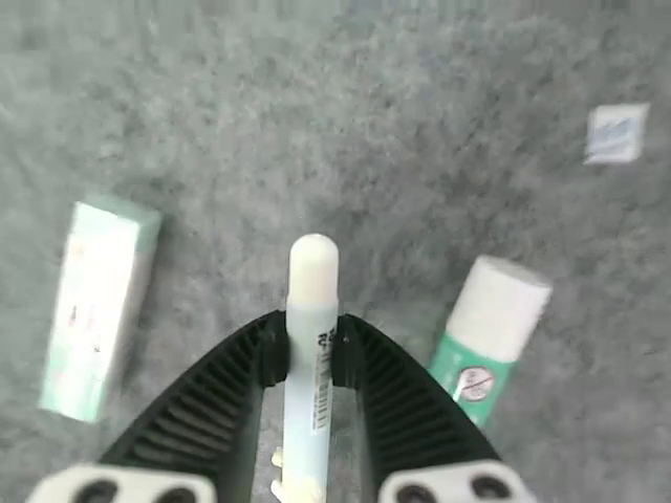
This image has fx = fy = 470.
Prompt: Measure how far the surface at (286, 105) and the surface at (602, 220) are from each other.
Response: 91 mm

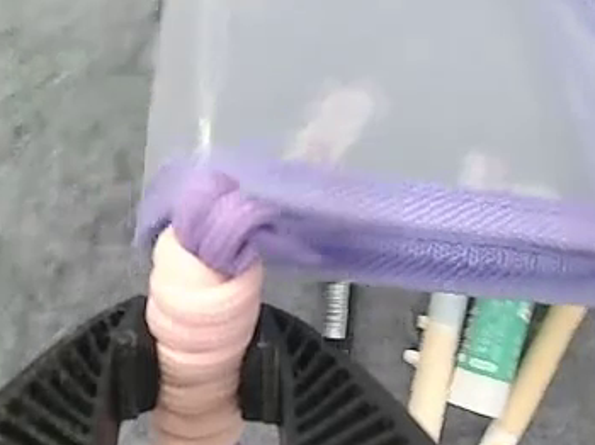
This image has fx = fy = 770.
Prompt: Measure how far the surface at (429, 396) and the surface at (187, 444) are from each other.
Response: 160 mm

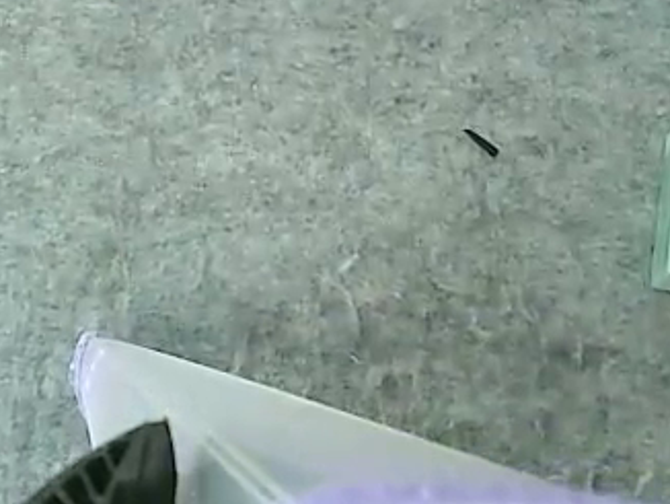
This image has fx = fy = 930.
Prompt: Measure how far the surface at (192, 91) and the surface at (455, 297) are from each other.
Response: 104 mm

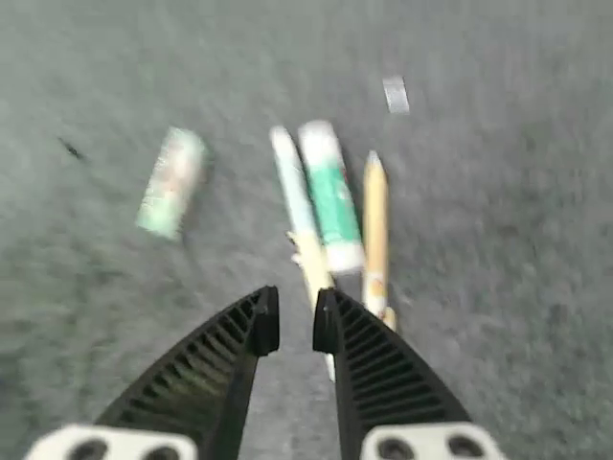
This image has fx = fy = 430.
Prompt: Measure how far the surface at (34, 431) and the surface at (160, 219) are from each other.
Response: 132 mm

